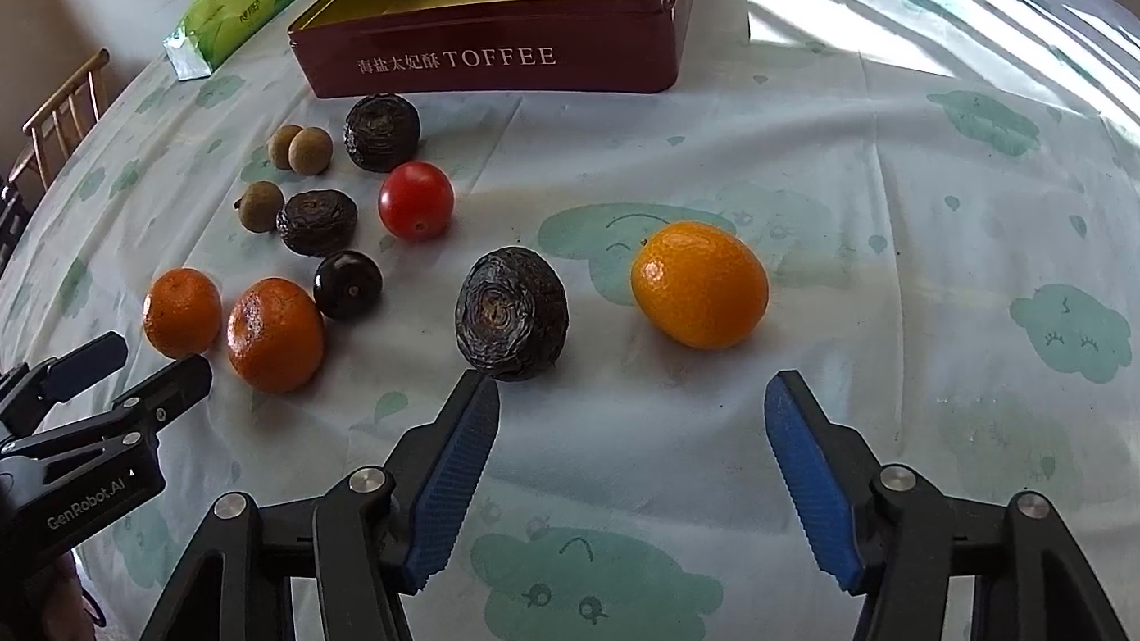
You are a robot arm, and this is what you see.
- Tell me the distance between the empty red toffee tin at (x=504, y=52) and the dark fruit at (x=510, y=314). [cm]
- The vector from the empty red toffee tin to the dark fruit has a length of 14.5 cm.
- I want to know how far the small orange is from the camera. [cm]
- The small orange appears at a camera distance of 13.7 cm.
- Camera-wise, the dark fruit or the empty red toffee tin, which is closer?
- Comparing the dark fruit and the empty red toffee tin, the smaller distance from the camera belongs to the dark fruit.
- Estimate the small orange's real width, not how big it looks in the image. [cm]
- To fit around the small orange, the fingers should spread 4.1 cm.
